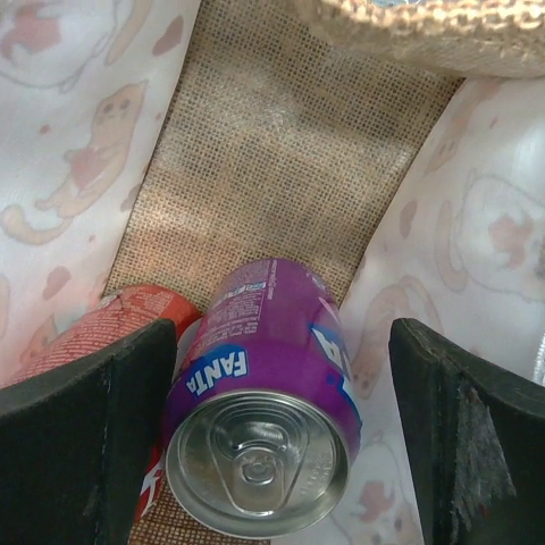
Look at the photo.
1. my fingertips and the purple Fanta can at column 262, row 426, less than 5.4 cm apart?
Yes
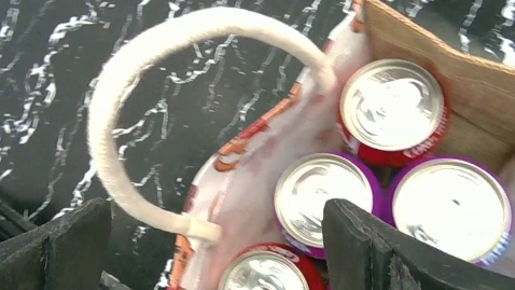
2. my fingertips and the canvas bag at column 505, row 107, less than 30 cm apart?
Yes
